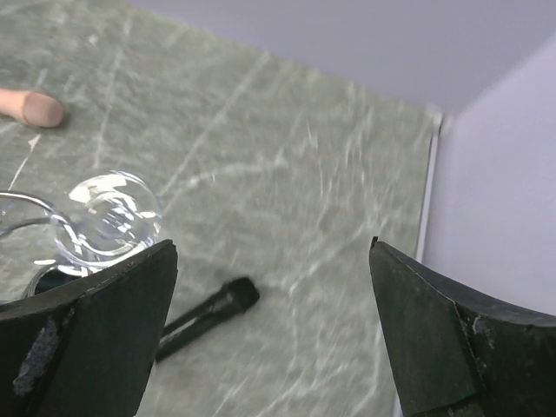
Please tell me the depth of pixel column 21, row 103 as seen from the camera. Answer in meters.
Around 0.452 meters
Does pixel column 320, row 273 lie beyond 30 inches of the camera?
No
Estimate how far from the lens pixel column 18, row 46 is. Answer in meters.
Around 0.526 meters
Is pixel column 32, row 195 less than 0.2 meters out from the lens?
No
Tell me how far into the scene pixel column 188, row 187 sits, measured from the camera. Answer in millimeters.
Around 512 millimeters
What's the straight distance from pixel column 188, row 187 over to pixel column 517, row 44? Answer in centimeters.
Around 51.3 centimeters
